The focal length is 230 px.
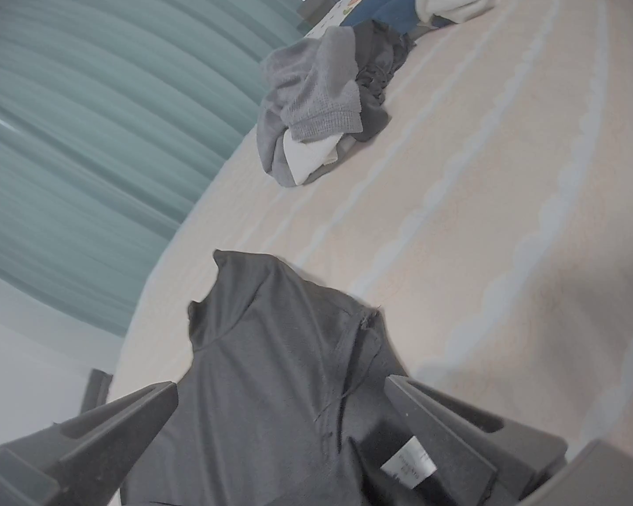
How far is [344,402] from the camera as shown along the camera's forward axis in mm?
122

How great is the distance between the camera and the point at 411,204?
17.2 centimetres

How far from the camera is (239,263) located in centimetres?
29.5

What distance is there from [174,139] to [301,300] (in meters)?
1.377

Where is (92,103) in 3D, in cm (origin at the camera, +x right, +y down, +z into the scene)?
(-112.6, -83.9, 71.9)

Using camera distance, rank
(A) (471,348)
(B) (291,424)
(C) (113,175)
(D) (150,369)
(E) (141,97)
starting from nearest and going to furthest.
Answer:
(A) (471,348) < (B) (291,424) < (D) (150,369) < (E) (141,97) < (C) (113,175)

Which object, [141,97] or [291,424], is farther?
[141,97]

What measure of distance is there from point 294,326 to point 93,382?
2571 millimetres

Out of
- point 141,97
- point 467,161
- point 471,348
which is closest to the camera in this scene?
point 471,348

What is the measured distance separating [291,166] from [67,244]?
6.481ft

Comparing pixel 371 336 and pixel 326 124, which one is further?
pixel 326 124

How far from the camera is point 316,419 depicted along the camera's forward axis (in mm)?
123

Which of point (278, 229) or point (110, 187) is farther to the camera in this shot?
point (110, 187)

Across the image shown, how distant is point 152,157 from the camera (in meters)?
1.074

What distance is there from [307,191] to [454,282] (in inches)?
8.39

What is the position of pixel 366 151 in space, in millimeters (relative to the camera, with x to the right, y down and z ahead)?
(58, -114, 249)

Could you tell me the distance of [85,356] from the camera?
4.519 ft

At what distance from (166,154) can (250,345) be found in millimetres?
1387

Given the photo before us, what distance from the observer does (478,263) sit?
4.69 inches

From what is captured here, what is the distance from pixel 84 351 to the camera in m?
1.391

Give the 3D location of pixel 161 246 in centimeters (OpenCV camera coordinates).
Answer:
(-112.7, -6.1, 142.9)

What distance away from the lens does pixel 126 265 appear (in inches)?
55.18

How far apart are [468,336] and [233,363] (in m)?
0.205
